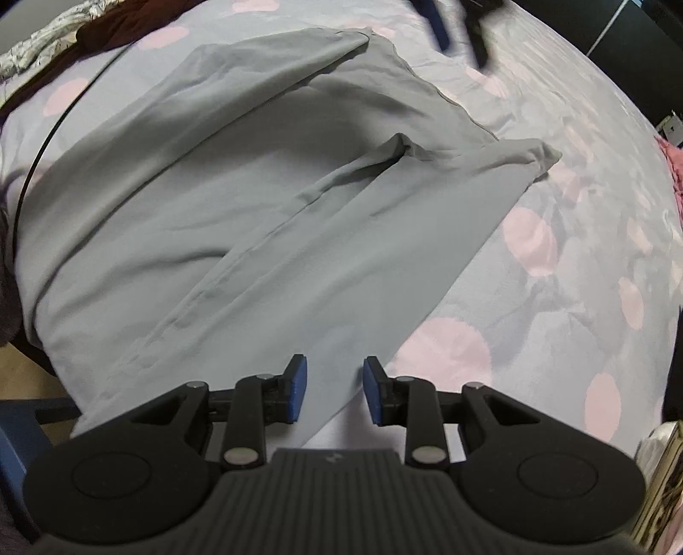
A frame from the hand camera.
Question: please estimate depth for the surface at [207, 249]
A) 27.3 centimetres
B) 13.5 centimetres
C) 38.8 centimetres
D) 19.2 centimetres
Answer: D)

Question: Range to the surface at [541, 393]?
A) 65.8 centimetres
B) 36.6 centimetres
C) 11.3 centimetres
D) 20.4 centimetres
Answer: D)

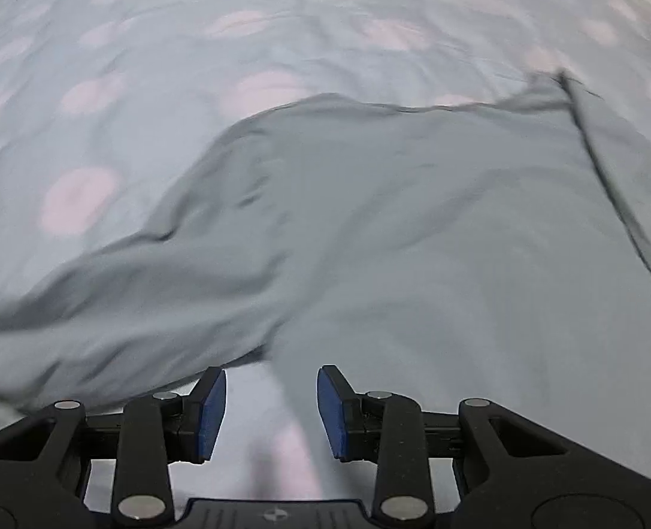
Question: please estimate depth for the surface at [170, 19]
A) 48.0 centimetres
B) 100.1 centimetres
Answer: A)

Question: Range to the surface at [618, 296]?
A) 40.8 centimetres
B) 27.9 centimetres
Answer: B)

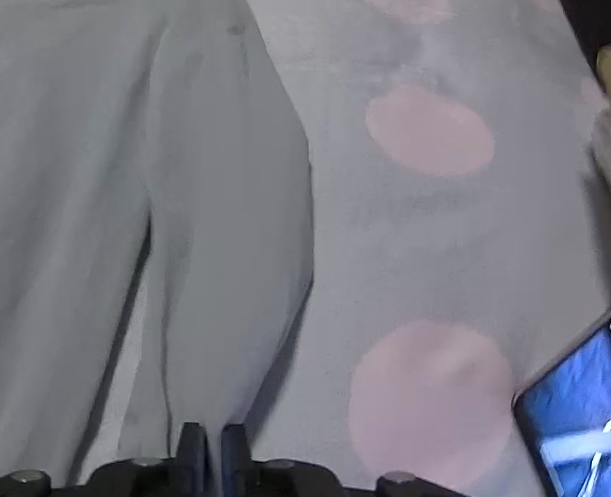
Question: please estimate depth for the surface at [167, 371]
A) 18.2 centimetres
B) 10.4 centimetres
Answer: A)

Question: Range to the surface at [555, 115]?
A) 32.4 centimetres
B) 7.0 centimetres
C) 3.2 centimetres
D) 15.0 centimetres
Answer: A)

